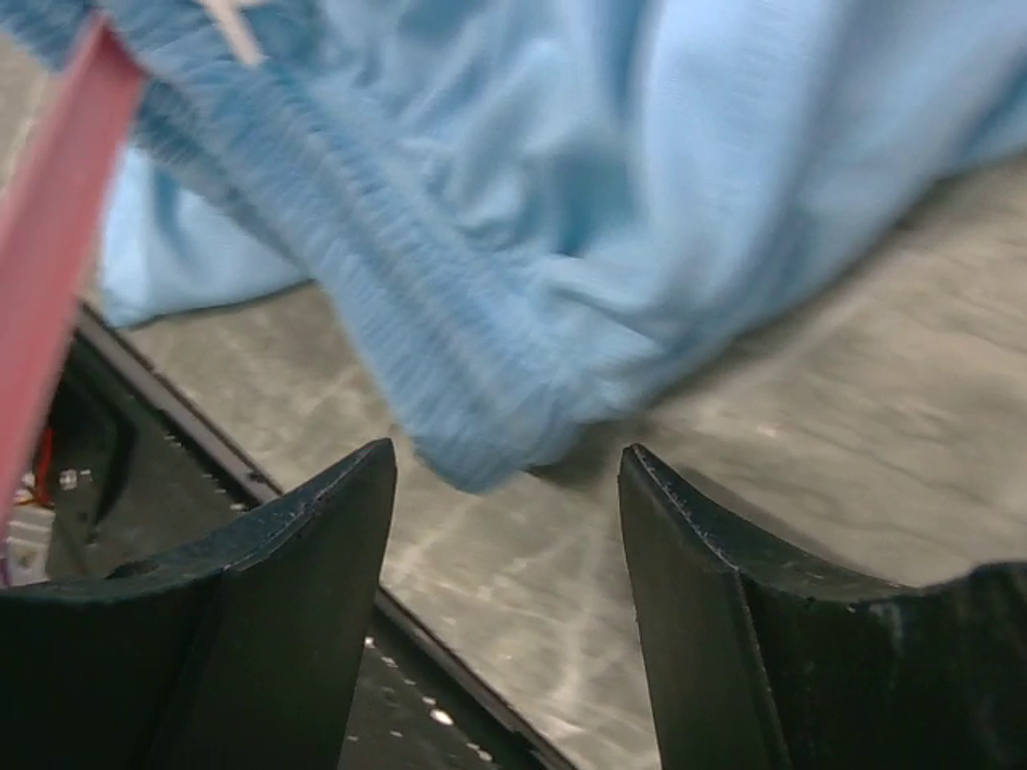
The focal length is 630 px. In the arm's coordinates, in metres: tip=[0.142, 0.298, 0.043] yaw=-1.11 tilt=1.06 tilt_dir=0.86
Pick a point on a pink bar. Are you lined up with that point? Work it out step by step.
Pink bar: at (55, 193)
Going straight down, the gripper lands at: (505, 459)
Offset right in the picture ≈ -0.054 m
Offset up in the picture ≈ 0.054 m
Picture right, in the arm's axes = (cos(yaw), sin(yaw)) = (cos(-1.11), sin(-1.11)) = (0.445, -0.896)
Picture up, in the arm's axes = (-sin(yaw), cos(yaw)) = (0.896, 0.445)
Move = offset right × picture right + offset up × picture up = -0.054 × (0.445, -0.896) + 0.054 × (0.896, 0.445) = (0.024, 0.072) m
Target = tip + move = (0.142, 0.298) + (0.024, 0.072) = (0.166, 0.370) m
Distance to move = √(0.024² + 0.072²) = 0.076 m
Lined up (within 0.02 m)? 0.076 ≥ 0.02, so no
